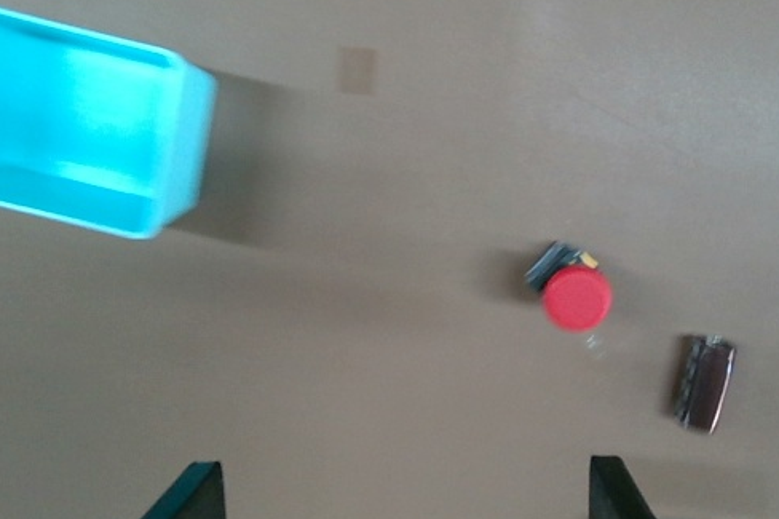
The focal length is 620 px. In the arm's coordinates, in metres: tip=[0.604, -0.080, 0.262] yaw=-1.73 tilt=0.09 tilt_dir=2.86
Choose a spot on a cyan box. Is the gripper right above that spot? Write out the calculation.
Cyan box: pixel (61, 128)
Where the gripper would land: (438, 257)
Gap right in the picture: about -0.254 m
Gap up in the picture: about 0.095 m
Picture right, in the arm's axes = (cos(yaw), sin(yaw)) = (cos(-1.73), sin(-1.73)) = (-0.159, -0.987)
Picture up, in the arm's axes = (-sin(yaw), cos(yaw)) = (0.987, -0.159)
Move = gap right * picture right + gap up * picture up = -0.254 * (-0.159, -0.987) + 0.095 * (0.987, -0.159) = (0.134, 0.236) m
Target = tip + move = (0.604, -0.080) + (0.134, 0.236) = (0.738, 0.156) m
Length of the move = sqrt(0.134^2 + 0.236^2) = 0.271 m
Lined up (within 0.02 m)? 0.271 >= 0.02, so no
